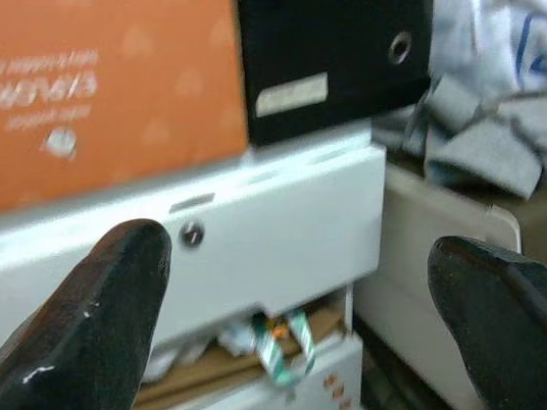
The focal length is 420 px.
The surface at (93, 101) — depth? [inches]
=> 10.9 inches.
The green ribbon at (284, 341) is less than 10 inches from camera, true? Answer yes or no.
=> No.
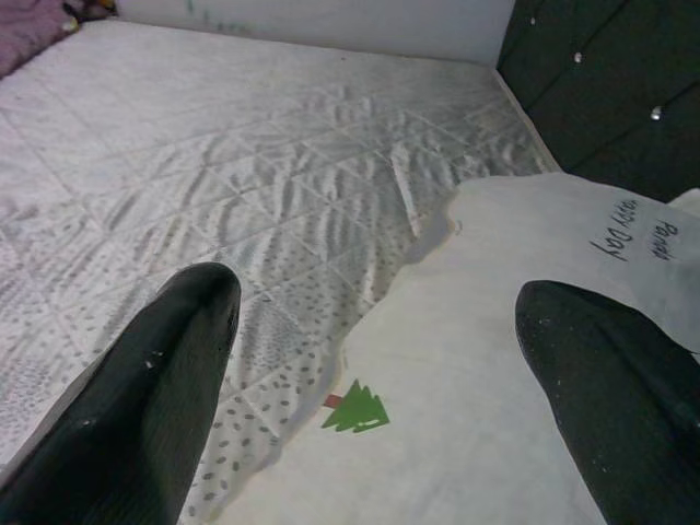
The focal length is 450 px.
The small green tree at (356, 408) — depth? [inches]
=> 11.7 inches.
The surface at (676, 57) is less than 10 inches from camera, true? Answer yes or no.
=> No.
